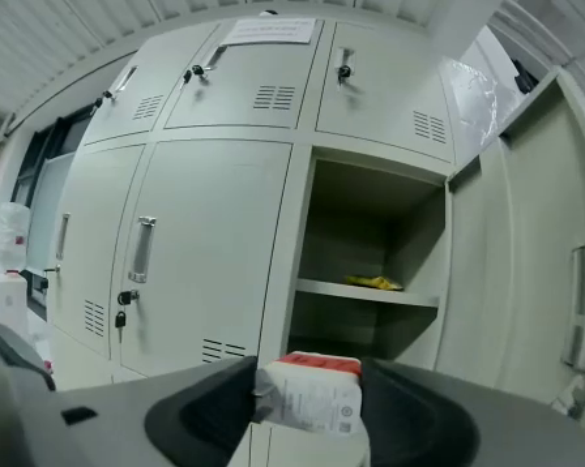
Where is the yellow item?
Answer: On the locker shelf
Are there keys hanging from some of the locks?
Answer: Yes, keys are hanging from some of the locks.
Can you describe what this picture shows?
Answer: A gripper holds a small red and white package in front of a bank of pale metal lockers, one of which is open.
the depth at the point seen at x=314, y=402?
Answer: 2.9 in.
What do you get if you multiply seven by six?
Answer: Seven times six is forty-two.
